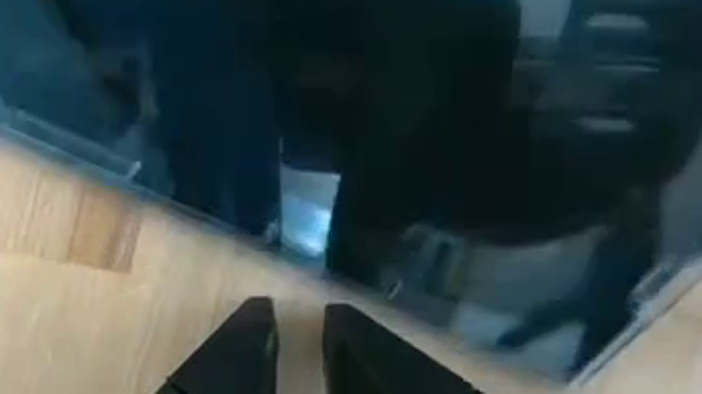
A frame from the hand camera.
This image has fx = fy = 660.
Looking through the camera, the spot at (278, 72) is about 4 in away.
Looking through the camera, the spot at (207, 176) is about 4 in away.
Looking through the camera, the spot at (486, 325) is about 5 in away.
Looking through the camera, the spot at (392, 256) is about 5 in away.
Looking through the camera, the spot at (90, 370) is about 4 in away.
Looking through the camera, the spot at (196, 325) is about 4 in away.
